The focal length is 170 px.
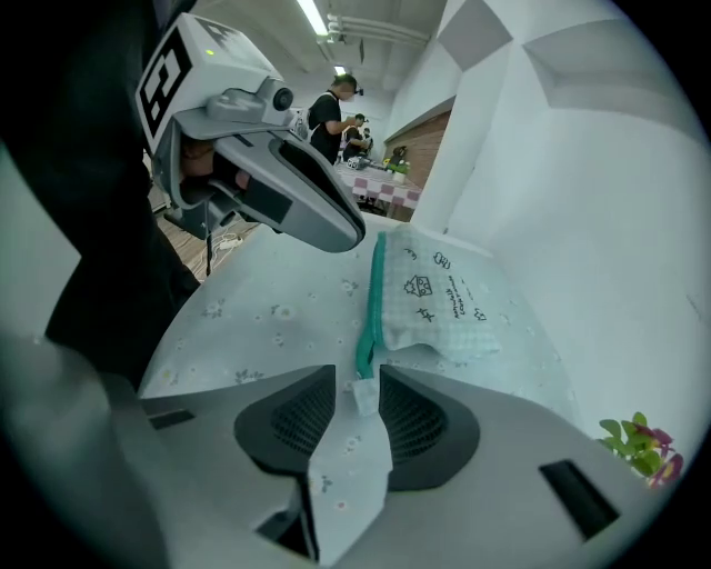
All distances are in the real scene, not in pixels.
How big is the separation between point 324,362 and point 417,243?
159 millimetres

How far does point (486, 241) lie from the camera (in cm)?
52.3

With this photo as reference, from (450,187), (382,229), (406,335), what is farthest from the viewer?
(450,187)

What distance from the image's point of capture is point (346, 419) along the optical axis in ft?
0.368

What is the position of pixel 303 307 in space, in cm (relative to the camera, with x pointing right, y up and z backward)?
(-5.5, -2.8, -18.2)

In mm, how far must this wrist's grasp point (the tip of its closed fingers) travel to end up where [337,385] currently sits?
44

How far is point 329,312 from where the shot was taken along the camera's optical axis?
0.185m

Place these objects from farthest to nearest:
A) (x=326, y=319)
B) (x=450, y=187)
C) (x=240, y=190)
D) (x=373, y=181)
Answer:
(x=373, y=181)
(x=450, y=187)
(x=326, y=319)
(x=240, y=190)

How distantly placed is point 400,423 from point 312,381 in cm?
5.9

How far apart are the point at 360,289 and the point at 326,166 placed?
0.149 meters

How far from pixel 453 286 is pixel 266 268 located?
0.235m

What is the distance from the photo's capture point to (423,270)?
0.176 meters

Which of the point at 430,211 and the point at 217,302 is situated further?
the point at 430,211

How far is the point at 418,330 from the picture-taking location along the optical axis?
0.473 ft

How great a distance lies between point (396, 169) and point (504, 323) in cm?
139.6

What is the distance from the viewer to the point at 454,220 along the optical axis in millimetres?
507

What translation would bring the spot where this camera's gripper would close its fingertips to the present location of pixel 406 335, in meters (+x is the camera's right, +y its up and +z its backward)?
(0.055, 0.005, -0.038)

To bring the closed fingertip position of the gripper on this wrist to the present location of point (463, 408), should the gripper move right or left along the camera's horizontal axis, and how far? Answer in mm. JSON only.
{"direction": "right", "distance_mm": 51}

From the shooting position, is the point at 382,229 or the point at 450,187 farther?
the point at 450,187

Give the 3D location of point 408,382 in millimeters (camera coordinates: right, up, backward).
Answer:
(31, -56, -83)

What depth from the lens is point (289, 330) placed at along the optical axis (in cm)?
15.8

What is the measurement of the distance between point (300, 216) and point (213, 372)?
148 millimetres

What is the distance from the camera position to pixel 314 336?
0.525 feet

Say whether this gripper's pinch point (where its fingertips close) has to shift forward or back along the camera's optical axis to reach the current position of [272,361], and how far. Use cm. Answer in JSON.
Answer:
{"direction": "forward", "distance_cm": 2.6}

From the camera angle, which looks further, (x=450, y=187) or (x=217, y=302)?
(x=450, y=187)

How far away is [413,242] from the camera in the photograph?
0.183m

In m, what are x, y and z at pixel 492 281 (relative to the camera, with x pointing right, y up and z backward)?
(0.327, 0.001, -0.327)
